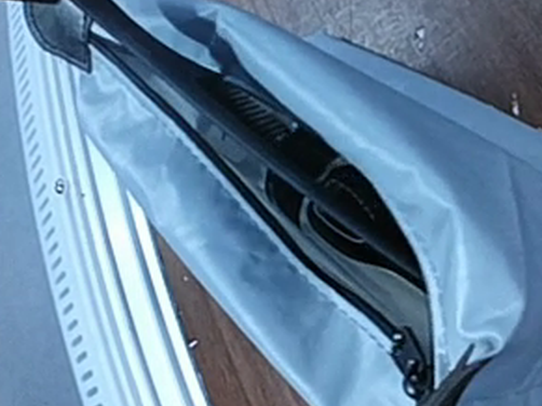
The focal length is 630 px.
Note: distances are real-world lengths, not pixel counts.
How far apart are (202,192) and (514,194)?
88mm

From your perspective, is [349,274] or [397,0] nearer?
[349,274]

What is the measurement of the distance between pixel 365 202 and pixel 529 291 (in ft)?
0.158

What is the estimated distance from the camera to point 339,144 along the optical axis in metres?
0.137

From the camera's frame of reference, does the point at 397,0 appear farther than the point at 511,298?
Yes

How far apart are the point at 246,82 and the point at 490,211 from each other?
0.250ft

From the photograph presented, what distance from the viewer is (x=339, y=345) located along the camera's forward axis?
0.147 meters

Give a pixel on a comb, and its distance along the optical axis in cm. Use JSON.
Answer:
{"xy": [194, 82], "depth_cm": 16.5}

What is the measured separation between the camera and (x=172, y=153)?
0.612ft

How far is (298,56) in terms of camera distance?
0.150 metres

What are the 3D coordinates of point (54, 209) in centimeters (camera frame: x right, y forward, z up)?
(-15.0, 42.3, -0.7)

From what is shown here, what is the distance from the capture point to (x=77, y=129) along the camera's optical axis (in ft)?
1.324

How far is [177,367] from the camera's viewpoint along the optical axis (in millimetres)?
327

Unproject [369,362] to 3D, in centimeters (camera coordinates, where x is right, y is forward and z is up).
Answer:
(2.2, 14.2, -3.7)

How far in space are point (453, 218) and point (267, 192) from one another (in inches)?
2.32

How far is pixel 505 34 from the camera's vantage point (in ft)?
0.653

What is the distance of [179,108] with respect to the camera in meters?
0.184

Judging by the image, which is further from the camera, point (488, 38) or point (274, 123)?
point (488, 38)
